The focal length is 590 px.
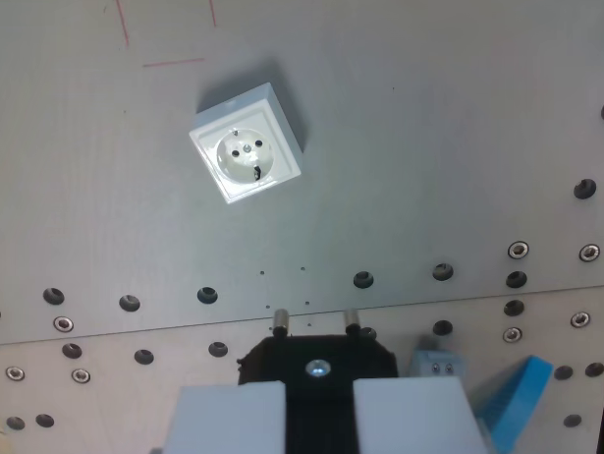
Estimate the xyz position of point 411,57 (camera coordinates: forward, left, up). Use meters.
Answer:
(0.444, -0.080, 0.123)

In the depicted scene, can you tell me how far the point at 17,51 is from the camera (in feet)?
1.449

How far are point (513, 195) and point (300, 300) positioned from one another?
0.659 feet

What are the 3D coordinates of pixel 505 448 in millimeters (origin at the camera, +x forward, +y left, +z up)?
(564, -191, -208)

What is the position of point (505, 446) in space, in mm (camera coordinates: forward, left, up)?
(564, -191, -206)

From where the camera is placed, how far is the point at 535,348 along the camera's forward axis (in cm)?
56.3

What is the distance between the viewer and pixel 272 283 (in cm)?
52.8

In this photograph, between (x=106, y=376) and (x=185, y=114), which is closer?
(x=185, y=114)

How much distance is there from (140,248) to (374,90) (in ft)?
0.764

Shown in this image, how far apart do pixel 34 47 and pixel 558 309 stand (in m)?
0.480

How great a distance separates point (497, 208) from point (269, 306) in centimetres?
21.2

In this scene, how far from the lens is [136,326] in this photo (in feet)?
1.796

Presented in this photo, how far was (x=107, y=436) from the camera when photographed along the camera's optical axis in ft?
1.992

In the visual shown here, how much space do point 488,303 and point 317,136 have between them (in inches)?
8.65

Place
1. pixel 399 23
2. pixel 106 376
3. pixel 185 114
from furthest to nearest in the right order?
pixel 106 376
pixel 185 114
pixel 399 23

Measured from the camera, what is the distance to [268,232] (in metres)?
0.506

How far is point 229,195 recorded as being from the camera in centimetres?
44.0

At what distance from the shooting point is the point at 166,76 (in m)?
0.448

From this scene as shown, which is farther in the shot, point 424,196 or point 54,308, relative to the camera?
point 54,308

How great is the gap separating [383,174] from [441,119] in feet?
0.199

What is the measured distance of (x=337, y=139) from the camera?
470mm

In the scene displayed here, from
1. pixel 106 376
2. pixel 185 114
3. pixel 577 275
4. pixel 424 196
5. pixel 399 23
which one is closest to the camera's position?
pixel 399 23

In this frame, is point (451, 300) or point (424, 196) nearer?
point (424, 196)
